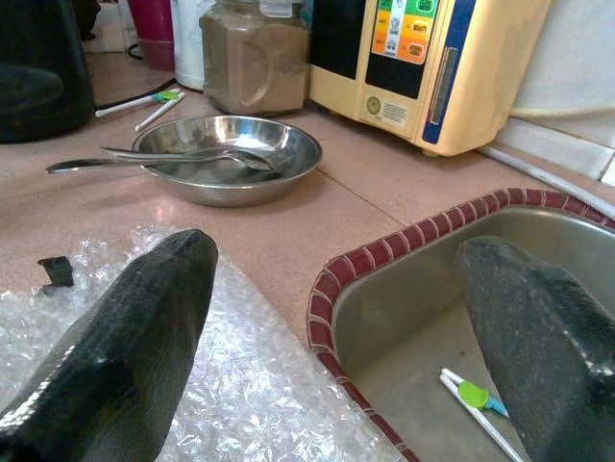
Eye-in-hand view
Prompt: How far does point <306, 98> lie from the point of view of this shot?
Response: 0.511 m.

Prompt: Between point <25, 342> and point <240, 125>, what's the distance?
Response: 0.287 m.

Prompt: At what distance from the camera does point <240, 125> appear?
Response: 0.399 m.

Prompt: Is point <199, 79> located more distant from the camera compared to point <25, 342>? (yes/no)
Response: Yes.

